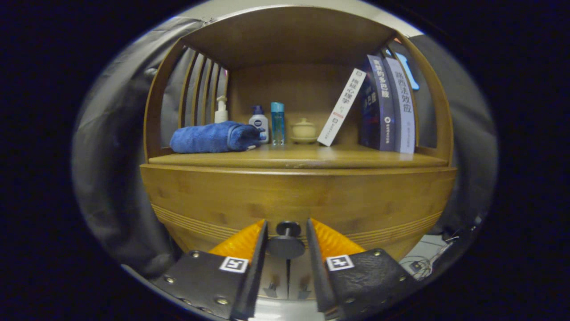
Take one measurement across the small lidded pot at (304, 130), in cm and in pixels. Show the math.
Real size ≈ 6.8 cm
Edges: (291, 130), (316, 130)
Size in the image = 316 - 291 = 25 px
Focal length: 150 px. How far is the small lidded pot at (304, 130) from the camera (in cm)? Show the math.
Depth = focal length · real size / size in the image = 150 · 6.8 / 25 = 40.8 cm
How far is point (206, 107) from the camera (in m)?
0.366
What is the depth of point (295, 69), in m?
0.435
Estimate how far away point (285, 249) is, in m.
0.108
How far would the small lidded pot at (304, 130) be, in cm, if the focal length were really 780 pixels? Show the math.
Depth = focal length · real size / size in the image = 780 · 6.8 / 25 = 212.2 cm
